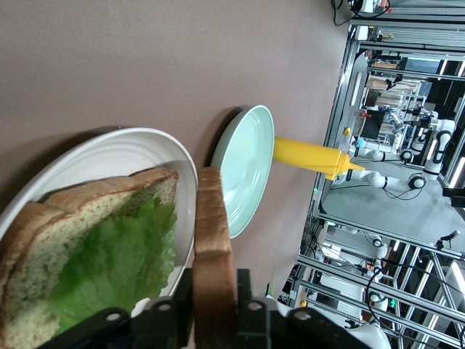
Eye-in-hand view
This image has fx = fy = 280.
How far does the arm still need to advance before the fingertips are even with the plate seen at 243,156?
28.5cm
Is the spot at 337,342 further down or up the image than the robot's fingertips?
down
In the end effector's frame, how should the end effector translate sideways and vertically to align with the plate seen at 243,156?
2.3cm right / 7.0cm up
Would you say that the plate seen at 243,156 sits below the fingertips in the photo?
no
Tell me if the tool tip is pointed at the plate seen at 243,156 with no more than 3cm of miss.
no
